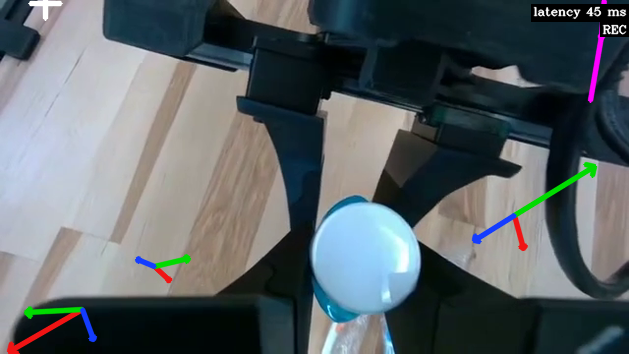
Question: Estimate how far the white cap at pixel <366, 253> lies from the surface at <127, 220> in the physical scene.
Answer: approx. 22.1 cm

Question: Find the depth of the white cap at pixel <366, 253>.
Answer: approx. 6.5 cm

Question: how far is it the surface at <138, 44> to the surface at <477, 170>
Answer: approx. 11.1 cm

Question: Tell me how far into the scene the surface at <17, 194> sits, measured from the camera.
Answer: approx. 22.8 cm

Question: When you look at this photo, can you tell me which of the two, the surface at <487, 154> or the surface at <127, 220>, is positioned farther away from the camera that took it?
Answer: the surface at <127, 220>

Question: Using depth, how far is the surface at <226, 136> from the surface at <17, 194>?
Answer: approx. 15.3 cm

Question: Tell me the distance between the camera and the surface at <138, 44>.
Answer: approx. 9.4 cm

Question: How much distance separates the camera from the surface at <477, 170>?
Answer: approx. 10.2 cm

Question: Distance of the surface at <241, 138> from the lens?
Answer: approx. 25.2 cm

